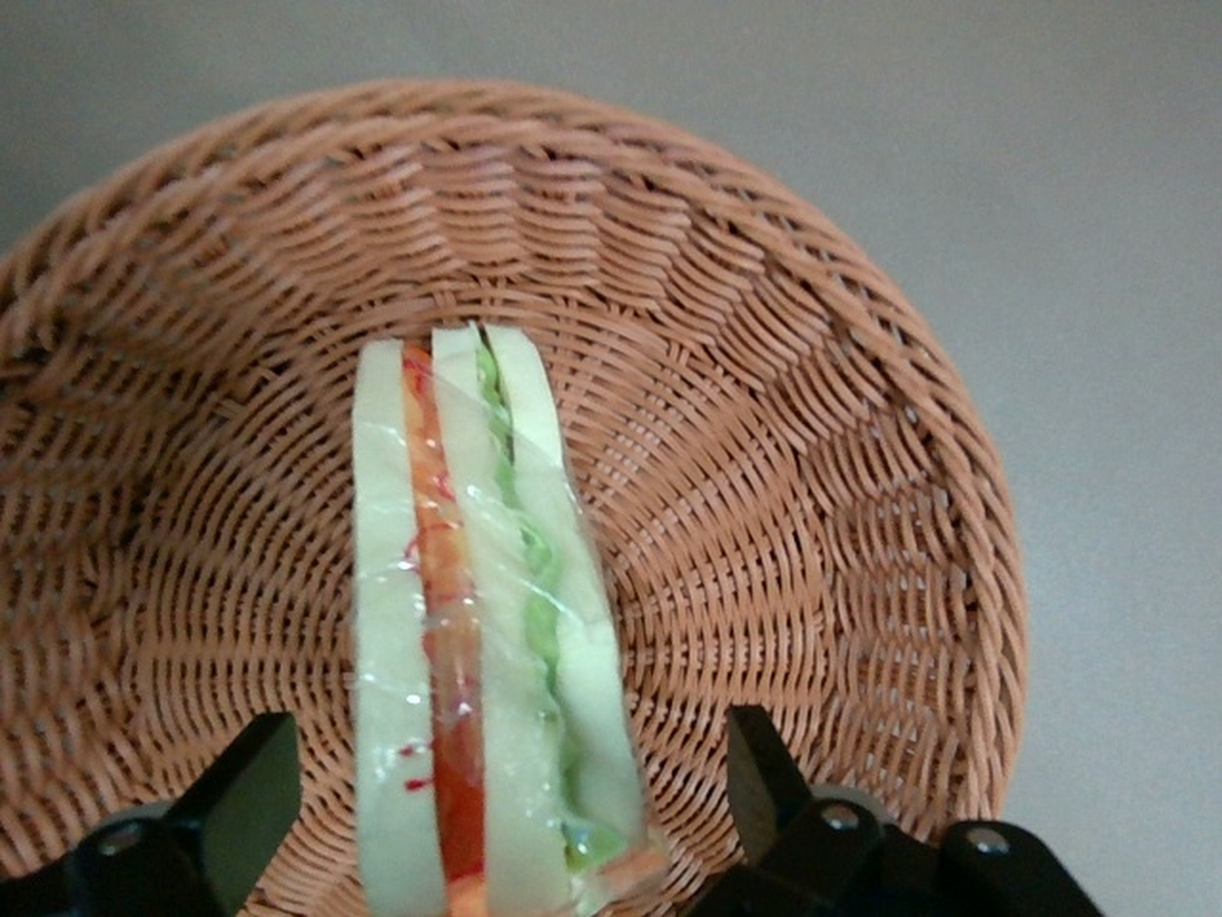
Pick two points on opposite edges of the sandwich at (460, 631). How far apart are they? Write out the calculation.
Physical size: about 4.8 cm
Edge pixels: (358, 651), (608, 604)
Size in the image = sqrt((608 - 358)^2 + (651 - 604)^2) = 254 px
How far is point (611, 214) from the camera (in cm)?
18.9
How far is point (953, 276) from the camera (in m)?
0.233
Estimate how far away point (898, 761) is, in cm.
21.3
